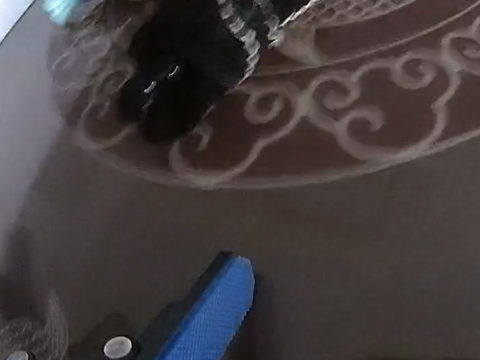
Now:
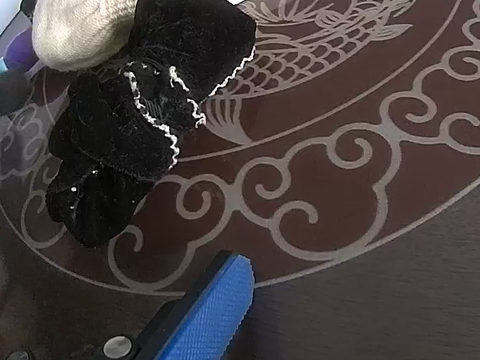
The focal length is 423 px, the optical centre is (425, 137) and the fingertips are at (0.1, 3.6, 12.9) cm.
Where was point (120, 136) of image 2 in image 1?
[205, 42]
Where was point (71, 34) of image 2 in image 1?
out of view
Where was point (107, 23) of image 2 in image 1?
out of view
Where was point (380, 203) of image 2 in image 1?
[438, 116]
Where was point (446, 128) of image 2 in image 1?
out of view
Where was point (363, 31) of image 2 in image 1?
out of view
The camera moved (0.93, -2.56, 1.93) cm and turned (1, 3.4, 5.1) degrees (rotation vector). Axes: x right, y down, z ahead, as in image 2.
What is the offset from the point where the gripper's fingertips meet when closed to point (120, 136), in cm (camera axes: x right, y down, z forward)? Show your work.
In image 1: (205, 42)
Lens distortion: too large to triangulate
Depth ≈ 10.5 cm
Right of the camera ≈ -9.3 cm
Down from the camera ≈ 0.0 cm
Offset = (right, down, depth) − fingertips = (-9.3, 0.0, 10.5) − (0.1, 3.6, 12.9) = (-9.4, -3.6, -2.4) cm
Is that point where the fingertips would close? no
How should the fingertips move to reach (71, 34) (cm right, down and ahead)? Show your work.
In image 1: out of view, so can't triangulate
Depth ≈ 14.2 cm
Right of the camera ≈ -16.6 cm
Down from the camera ≈ -4.9 cm
Offset = (right, down, depth) − fingertips = (-16.6, -4.9, 14.2) − (0.1, 3.6, 12.9) = (-16.7, -8.5, 1.3) cm
Is that point where the fingertips would close? no
